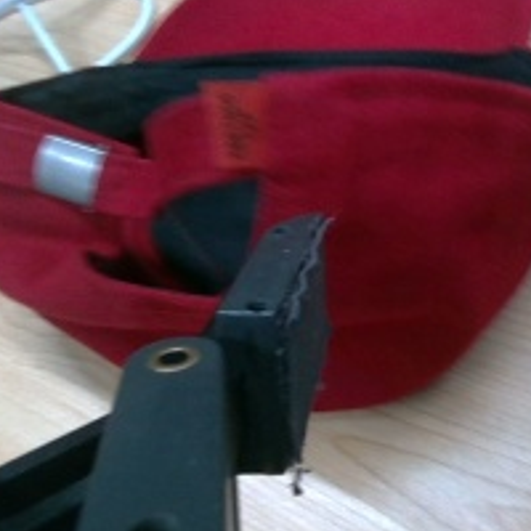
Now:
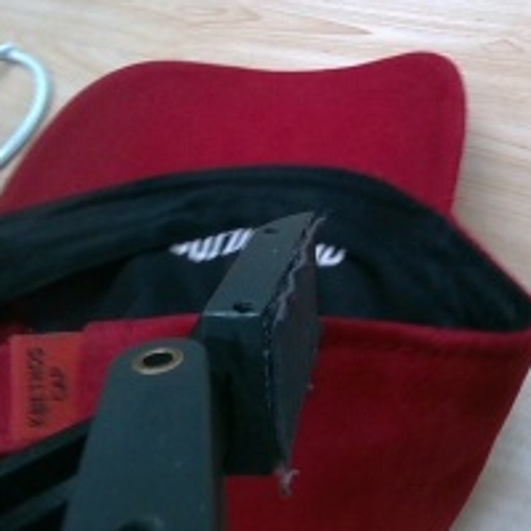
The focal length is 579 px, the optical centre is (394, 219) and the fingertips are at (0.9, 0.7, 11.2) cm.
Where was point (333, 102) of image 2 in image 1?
[417, 6]
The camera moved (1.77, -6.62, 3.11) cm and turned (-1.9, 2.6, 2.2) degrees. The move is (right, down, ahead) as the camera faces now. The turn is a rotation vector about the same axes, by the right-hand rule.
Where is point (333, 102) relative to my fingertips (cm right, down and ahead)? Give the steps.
Same point in image 1: (417, 6)
Lens distortion: small
Without the rotation = (417, 6) rotated by (1.9, -2.6, -2.2) degrees = (382, -16)
Disparity in y = -16 - 102 = -118 px
Pixels from centre = -16 - 219 = -235 px
Depth = (focal length * move down - pixels from centre * move ahead) / disparity = (579 * (-6.62) - (-235) * 3.11) / (-118) = (-3832.98 - (-730.85)) / (-118) = -3102.13 / (-118) = 26.3 cm
Right of the camera = (x - centre x) * depth / focal length = (333 - 394) * 26.3 / 579 = -2.8 cm
Down from the camera = (y - centre y) * depth / focal length = (102 - 219) * 26.3 / 579 = -5.3 cm
From the fingertips = (right, down, depth) - fingertips = (-2.8, -5.3, 26.3) - (0.9, 0.7, 11.2) = (-3.7, -6.0, 15.1) cm
Between the fingers? no
